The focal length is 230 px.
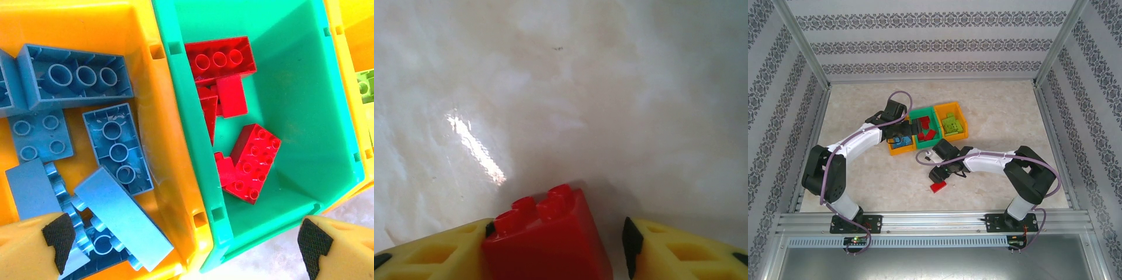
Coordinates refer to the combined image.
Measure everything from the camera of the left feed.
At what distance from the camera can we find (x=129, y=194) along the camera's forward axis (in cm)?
12.9

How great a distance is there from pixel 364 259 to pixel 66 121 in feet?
0.538

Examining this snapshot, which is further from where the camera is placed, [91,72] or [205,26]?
[205,26]

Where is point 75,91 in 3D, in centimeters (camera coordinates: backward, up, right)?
(-14.3, 3.1, -6.7)

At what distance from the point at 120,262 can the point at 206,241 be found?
0.069m

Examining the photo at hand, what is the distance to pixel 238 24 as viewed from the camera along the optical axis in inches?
7.07

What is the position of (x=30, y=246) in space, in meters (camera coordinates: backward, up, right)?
(-0.070, -0.032, -0.047)

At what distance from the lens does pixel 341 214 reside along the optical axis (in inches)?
10.27

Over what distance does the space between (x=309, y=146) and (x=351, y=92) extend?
0.159 ft

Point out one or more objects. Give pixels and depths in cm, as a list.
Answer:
- green bin [304, 70]: 17.3 cm

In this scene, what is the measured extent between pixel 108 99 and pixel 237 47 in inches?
4.72

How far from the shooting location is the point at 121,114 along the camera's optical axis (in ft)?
0.527

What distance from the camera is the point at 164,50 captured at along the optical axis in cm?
11.8

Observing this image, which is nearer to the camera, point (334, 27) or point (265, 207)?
point (334, 27)

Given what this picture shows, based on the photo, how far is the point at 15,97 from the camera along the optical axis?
0.117 m

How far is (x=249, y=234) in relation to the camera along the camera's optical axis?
0.169 meters

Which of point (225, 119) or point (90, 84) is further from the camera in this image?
point (225, 119)

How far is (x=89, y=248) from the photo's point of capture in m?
0.131
